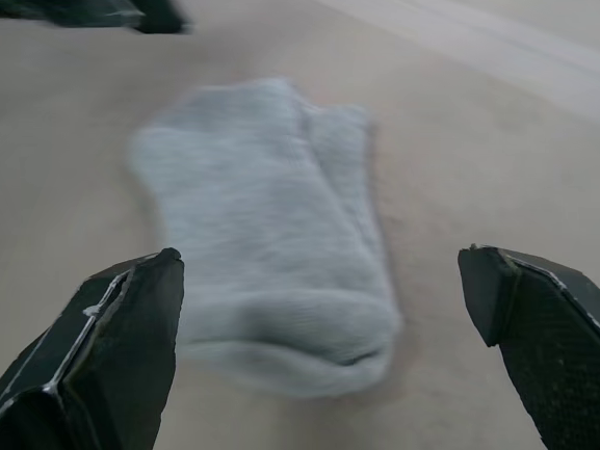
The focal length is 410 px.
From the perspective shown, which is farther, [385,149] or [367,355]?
[385,149]

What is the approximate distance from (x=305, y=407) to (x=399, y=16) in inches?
9.24

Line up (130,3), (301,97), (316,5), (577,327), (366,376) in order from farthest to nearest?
(316,5) > (301,97) > (130,3) > (366,376) > (577,327)

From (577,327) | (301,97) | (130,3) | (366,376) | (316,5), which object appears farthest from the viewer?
(316,5)

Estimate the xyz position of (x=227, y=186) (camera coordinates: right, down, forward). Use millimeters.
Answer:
(-33, -17, 182)

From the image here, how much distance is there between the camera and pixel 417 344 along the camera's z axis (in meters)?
0.132

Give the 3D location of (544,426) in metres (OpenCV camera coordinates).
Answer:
(0.044, 0.037, 0.075)

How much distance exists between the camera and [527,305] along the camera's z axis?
0.079m

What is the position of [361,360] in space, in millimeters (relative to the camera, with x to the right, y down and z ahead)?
(19, 43, 131)

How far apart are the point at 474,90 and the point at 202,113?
0.460ft

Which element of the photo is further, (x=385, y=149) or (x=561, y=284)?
(x=385, y=149)

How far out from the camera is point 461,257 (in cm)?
10.4

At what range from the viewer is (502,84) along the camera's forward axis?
20.6 centimetres

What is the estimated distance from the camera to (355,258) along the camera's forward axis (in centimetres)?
15.4

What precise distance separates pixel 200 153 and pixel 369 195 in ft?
0.278

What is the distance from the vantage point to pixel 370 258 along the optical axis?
0.153 m

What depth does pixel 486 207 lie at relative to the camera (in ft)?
0.535

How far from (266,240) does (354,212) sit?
37 mm

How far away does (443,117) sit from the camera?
0.640ft

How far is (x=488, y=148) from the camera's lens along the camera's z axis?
7.14 inches

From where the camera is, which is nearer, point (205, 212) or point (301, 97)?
point (205, 212)

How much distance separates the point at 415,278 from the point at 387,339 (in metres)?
0.026

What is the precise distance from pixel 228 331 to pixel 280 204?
5.9cm
